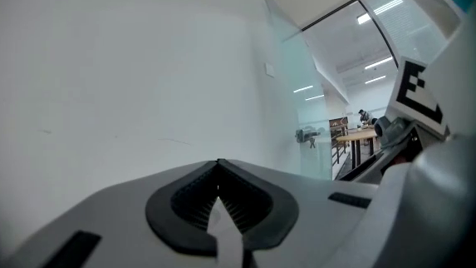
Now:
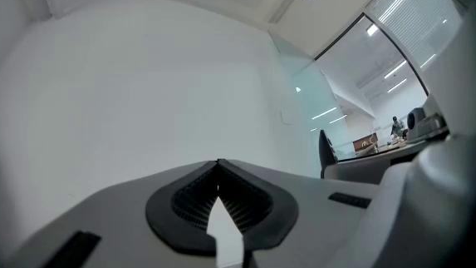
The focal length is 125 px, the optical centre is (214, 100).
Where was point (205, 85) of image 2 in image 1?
[195, 24]
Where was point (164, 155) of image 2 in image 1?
[151, 82]
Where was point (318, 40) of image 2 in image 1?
[309, 14]
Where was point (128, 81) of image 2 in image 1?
[116, 12]
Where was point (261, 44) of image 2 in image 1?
[253, 3]
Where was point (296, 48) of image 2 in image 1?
[286, 15]
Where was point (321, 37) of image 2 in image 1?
[312, 12]
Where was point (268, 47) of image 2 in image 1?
[260, 8]
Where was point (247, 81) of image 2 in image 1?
[237, 30]
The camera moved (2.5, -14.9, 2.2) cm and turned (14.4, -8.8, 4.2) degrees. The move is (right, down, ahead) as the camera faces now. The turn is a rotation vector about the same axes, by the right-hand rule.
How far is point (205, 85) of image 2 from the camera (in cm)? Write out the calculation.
In image 1: (195, 24)
Lens distortion: too large to triangulate
Estimated depth ~ 65.9 cm
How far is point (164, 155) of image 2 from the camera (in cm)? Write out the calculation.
In image 1: (151, 82)
Lens distortion: too large to triangulate
Estimated depth ~ 44.1 cm
